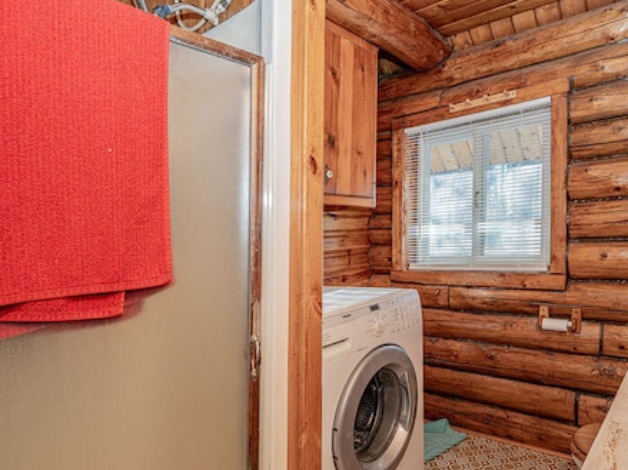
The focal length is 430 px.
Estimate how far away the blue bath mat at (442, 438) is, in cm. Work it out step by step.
Opposite edges: (430, 420), (430, 461)
Actual size ≈ 25.1 cm
Size in the image = 461 - 420 = 41 px
Depth = focal length · actual size / size in the image = 430 · 25.1 / 41 = 263.2 cm
